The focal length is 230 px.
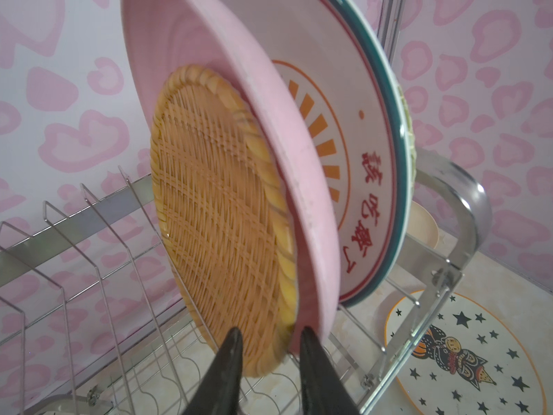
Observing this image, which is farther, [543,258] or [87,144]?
[543,258]

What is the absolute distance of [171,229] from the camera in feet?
0.660

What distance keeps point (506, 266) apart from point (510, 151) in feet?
0.868

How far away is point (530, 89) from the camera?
41.1 centimetres

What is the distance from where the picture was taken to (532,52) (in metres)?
0.390

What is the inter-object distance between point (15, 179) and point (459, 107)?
2.479ft

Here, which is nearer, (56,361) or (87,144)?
(87,144)

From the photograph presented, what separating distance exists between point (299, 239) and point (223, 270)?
0.318 ft

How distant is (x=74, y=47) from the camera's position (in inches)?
9.86

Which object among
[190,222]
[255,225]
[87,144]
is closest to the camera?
[255,225]

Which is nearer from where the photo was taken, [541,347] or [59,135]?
[59,135]

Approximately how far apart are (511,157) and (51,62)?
2.451 ft

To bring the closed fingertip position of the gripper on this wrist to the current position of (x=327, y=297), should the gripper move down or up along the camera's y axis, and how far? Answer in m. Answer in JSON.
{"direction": "up", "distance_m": 0.022}

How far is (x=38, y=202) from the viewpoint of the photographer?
294 mm

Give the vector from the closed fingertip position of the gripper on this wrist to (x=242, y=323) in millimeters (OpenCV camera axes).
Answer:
(-17, 14, 45)

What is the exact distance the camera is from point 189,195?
0.168m

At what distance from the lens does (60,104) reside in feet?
0.870

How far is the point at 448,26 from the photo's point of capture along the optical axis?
45.0 cm

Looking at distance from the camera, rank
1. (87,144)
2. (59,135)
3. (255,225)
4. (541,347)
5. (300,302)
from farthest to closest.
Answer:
1. (541,347)
2. (87,144)
3. (59,135)
4. (255,225)
5. (300,302)

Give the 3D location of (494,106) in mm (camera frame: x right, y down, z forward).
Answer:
(415, -180, 456)

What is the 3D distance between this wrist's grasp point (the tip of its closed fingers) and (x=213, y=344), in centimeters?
10.8

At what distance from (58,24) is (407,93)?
638 mm

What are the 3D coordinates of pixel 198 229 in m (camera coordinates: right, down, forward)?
(-0.059, 0.015, 0.172)

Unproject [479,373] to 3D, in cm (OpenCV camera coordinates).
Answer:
(33.2, 25.3, 39.0)

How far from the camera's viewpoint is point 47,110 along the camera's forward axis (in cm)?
26.1

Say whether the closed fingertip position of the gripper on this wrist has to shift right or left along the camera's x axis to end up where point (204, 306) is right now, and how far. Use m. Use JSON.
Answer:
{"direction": "left", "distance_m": 0.054}

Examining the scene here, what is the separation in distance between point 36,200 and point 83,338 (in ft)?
0.959
